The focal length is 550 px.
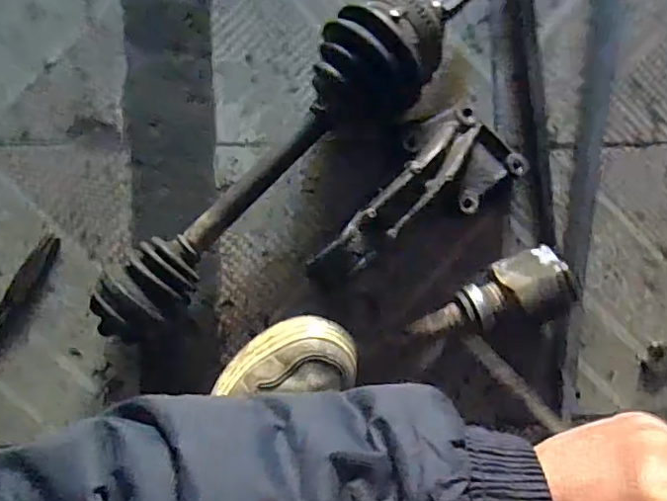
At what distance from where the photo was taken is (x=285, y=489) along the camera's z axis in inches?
8.49

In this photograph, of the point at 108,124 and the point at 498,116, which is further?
the point at 498,116

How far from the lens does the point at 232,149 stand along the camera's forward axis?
563 mm

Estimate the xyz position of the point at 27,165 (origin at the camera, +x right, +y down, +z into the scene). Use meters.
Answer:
(-0.300, -0.083, 0.535)

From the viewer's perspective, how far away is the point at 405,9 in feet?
1.583

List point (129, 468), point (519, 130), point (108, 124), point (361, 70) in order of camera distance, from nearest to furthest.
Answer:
point (129, 468), point (361, 70), point (108, 124), point (519, 130)

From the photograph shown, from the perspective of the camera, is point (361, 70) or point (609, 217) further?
point (609, 217)

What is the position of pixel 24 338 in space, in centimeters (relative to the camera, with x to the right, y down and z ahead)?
(-30.5, 8.6, 54.1)

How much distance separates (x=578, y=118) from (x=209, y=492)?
1.891 feet

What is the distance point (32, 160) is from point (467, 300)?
1.482 feet

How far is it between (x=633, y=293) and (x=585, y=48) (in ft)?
0.917

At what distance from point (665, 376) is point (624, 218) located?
18.6 centimetres

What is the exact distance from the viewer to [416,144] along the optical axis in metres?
0.550

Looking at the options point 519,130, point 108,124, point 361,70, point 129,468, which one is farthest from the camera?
point 519,130

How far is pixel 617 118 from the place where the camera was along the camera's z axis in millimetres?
621

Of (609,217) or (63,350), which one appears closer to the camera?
(63,350)

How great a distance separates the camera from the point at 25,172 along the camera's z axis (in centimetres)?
53.5

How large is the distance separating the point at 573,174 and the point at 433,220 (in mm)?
170

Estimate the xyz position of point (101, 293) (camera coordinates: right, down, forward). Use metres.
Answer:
(-0.203, 0.038, 0.480)

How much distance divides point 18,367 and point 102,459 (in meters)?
0.403

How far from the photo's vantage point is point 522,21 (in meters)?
0.591

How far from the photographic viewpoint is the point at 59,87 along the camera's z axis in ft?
1.745

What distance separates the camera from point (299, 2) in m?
0.566
